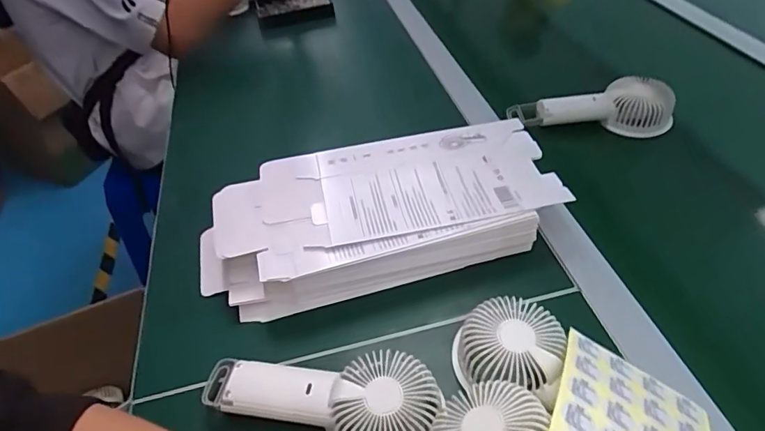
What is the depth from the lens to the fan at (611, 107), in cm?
60.9
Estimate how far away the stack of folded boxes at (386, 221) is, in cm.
48.9
